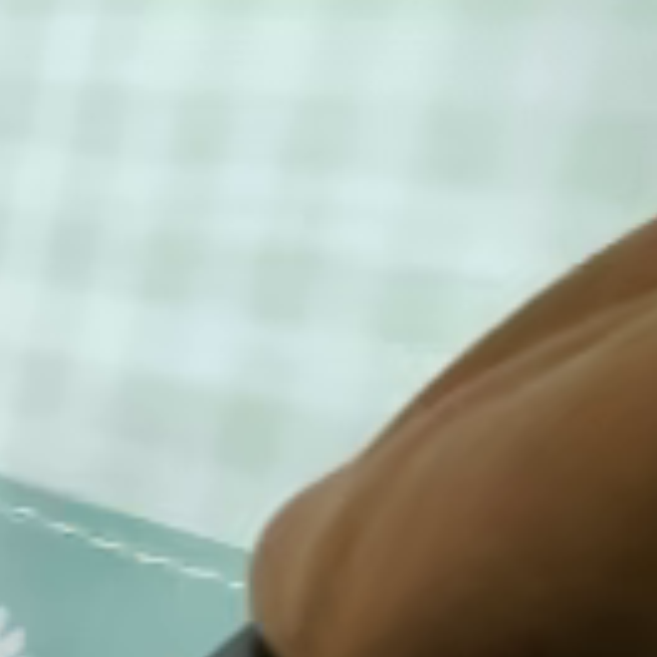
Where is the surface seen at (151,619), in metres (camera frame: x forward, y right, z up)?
(0.626, -0.099, -0.163)

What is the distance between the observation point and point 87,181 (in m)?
0.68

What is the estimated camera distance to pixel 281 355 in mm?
597

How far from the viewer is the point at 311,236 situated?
0.60m

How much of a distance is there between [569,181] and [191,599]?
0.970ft

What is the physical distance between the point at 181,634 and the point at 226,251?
0.21 m

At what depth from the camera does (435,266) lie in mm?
557

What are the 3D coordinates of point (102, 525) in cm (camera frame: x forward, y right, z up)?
(65.2, -13.1, -11.4)

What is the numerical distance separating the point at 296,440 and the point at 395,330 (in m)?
0.08

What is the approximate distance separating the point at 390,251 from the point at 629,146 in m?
0.12

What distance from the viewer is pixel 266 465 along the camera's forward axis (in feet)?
1.96

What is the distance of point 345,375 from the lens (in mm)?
576

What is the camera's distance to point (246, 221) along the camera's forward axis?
618 mm

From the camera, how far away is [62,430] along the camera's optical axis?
2.212ft

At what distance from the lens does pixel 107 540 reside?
25.50 inches

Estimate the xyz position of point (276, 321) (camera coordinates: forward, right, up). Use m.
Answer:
(0.601, -0.028, 0.004)

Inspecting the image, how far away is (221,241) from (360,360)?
0.363ft

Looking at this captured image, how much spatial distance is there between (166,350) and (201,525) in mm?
100
